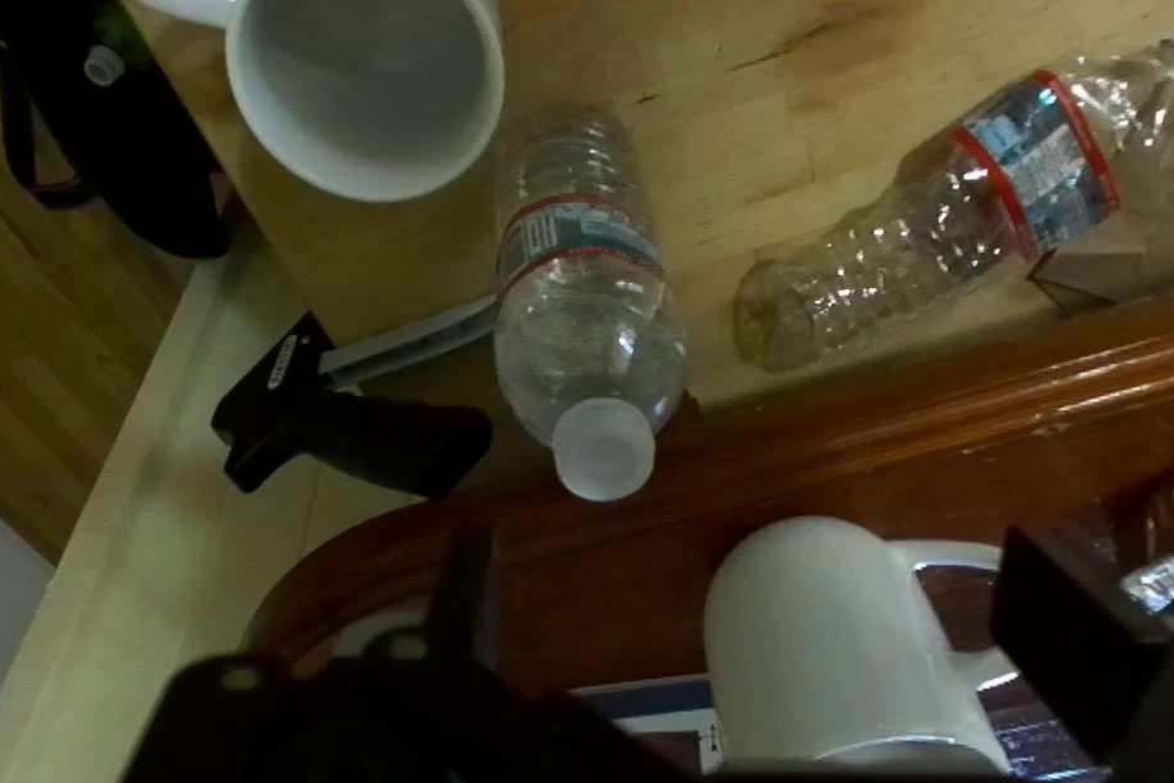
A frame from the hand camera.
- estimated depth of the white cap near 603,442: 0.255 metres
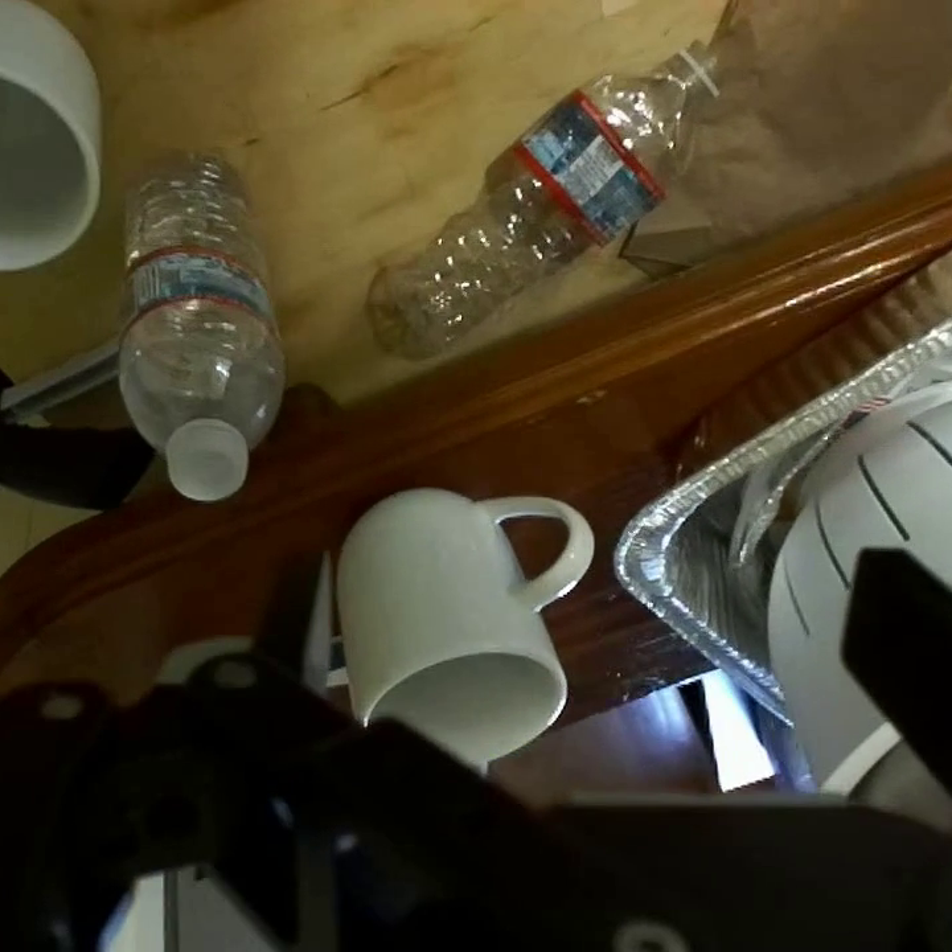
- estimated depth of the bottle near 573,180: 0.454 metres
